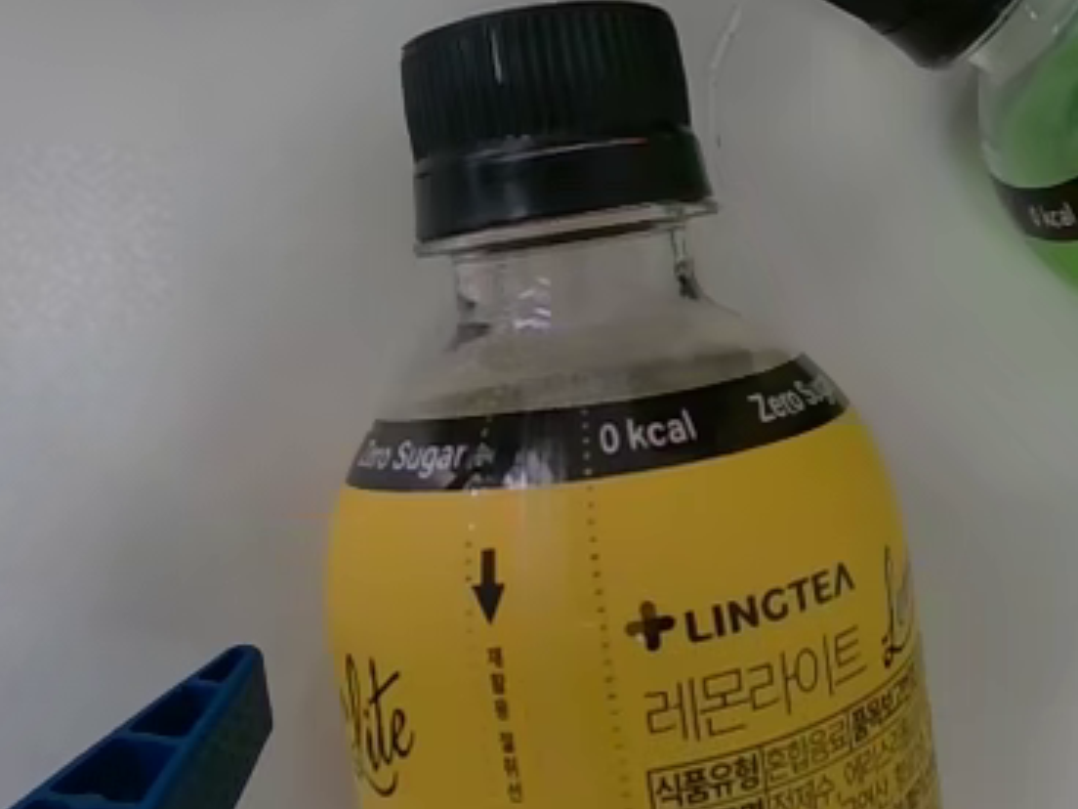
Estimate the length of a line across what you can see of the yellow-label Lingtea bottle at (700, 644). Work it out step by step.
Real span ≈ 5.8 cm
Opposite edges: (338, 690), (913, 618)
Apparent span = √((913 - 338)² + (690 - 618)²) = 579 px
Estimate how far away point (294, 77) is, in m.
0.147
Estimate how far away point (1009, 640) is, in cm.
18.2
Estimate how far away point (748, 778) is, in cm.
10.1
